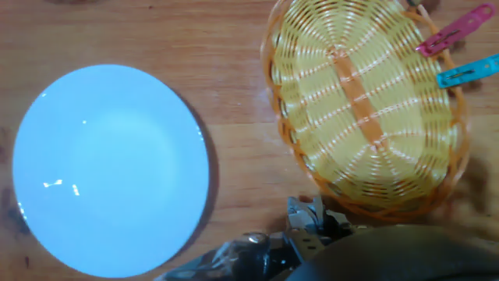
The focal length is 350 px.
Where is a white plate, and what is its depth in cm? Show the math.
Location: (105, 168)
Opposite edges: (45, 90), (177, 252)
Size in the image = √((177 − 45)² + (252 − 90)²) = 209 px
Actual size ≈ 20.2 cm
Distance = focal length × actual size / size in the image = 350 × 20.2 / 209 = 33.8 cm
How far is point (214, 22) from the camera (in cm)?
35.0
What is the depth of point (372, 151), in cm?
30.8
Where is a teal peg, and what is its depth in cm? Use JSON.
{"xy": [467, 72], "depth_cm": 28.5}
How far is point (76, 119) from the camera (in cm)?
35.6
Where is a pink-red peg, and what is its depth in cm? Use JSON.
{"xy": [448, 35], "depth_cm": 28.5}
